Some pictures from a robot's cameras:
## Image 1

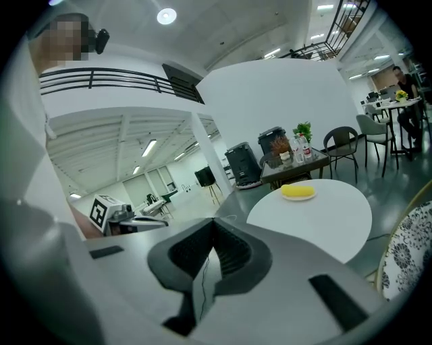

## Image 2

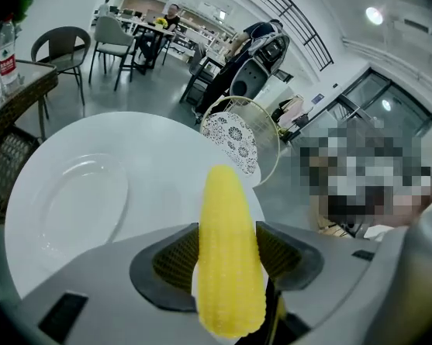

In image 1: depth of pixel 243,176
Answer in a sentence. It's about 7.9 ft away.
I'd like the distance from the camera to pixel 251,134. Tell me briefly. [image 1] 8.4 ft, roughly.
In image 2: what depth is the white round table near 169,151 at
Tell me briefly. Looks like 0.8 ft.
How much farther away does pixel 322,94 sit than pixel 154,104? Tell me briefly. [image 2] Around 4.6 ft deeper.
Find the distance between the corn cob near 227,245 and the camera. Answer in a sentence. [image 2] The corn cob near 227,245 sits about 0.3 ft away.
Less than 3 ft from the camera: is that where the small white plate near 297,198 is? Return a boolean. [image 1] True
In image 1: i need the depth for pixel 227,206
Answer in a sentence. I'd estimate 7.0 ft.
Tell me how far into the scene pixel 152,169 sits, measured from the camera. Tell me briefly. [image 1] About 16.9 ft.
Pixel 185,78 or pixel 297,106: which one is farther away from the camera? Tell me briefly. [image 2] Looks like pixel 297,106.
